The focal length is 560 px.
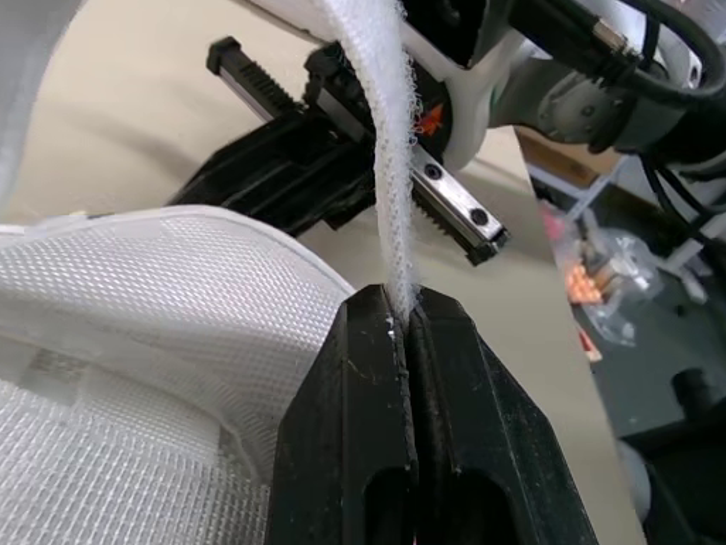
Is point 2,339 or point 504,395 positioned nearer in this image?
point 504,395

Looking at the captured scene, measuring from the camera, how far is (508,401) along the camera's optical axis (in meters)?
0.068

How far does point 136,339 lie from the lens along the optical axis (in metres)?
0.099

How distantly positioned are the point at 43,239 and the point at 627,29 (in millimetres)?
217

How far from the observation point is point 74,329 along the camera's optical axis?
0.317ft

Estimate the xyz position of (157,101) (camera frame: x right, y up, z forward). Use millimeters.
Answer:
(-86, 72, 228)

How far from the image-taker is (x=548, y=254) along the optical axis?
0.288m

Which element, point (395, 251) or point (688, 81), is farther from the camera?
point (688, 81)

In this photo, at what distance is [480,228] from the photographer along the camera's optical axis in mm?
164

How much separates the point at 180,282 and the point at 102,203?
95 millimetres

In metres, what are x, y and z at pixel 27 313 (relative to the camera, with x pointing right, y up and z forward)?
(-0.058, -0.007, 0.094)

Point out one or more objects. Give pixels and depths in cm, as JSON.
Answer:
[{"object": "loose strap", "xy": [384, 133], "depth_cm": 7.7}]

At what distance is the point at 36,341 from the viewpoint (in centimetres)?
9.8

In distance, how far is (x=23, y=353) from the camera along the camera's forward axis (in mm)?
98

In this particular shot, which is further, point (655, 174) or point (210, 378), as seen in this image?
point (655, 174)

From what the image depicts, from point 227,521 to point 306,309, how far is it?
0.039 metres

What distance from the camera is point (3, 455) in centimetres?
8.1
